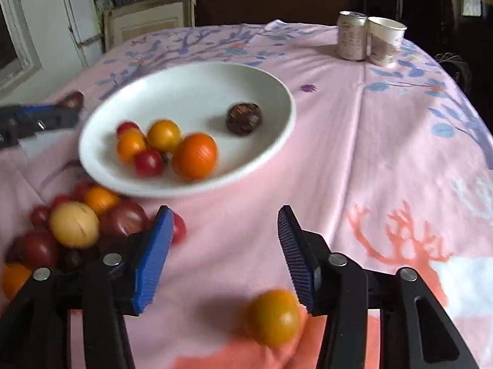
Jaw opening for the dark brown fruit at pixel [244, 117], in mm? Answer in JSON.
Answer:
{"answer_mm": 39}
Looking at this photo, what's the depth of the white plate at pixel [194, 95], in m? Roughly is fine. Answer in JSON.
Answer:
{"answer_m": 0.36}
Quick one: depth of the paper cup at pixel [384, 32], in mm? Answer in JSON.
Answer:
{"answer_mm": 345}
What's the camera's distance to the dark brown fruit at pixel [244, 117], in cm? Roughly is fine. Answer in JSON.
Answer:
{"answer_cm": 27}
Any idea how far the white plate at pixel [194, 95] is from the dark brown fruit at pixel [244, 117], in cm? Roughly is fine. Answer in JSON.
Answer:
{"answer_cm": 12}
